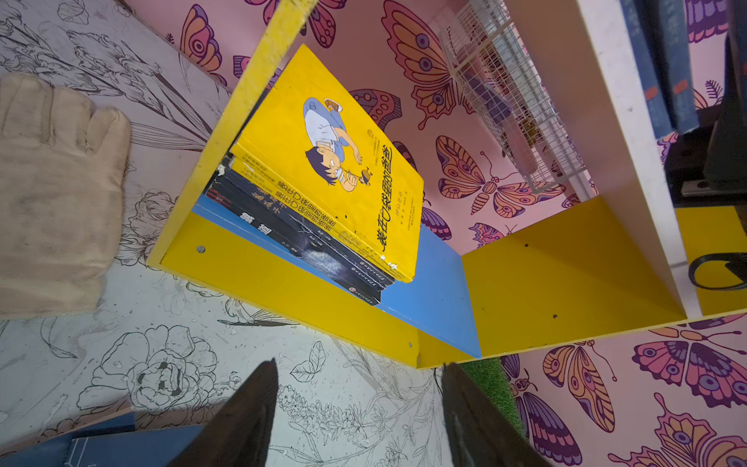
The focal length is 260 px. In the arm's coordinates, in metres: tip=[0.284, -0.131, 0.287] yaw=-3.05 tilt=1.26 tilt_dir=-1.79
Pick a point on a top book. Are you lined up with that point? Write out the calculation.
Top book: pixel (312, 148)
Going straight down, the gripper lands at: (153, 426)
Offset right in the image ≈ -0.004 m
Offset up in the image ≈ 0.177 m
Image right, in the arm's axes = (cos(yaw), sin(yaw)) = (cos(-3.05), sin(-3.05)) = (-0.996, -0.091)
Image up, in the arm's axes = (-sin(yaw), cos(yaw)) = (0.091, -0.996)
Move = offset right × image right + offset up × image up = -0.004 × (-0.996, -0.091) + 0.177 × (0.091, -0.996) = (0.020, -0.176) m
Goal = tip + move = (0.284, -0.131) + (0.020, -0.176) = (0.304, -0.307) m
Length of the move = √(0.020² + (-0.176)²) = 0.177 m
Lined up (within 0.02 m)? 0.177 ≥ 0.02, so no
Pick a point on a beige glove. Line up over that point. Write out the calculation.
Beige glove: pixel (63, 151)
Going straight down, the gripper lands at: (153, 426)
Offset right in the image ≈ -0.178 m
Offset up in the image ≈ 0.216 m
Image right, in the arm's axes = (cos(yaw), sin(yaw)) = (cos(-3.05), sin(-3.05)) = (-0.996, -0.091)
Image up, in the arm's axes = (-sin(yaw), cos(yaw)) = (0.091, -0.996)
Move = offset right × image right + offset up × image up = -0.178 × (-0.996, -0.091) + 0.216 × (0.091, -0.996) = (0.197, -0.199) m
Goal = tip + move = (0.284, -0.131) + (0.197, -0.199) = (0.481, -0.330) m
Length of the move = √(0.197² + (-0.199)²) = 0.280 m
Already lined up (within 0.02 m)? 0.280 ≥ 0.02, so no
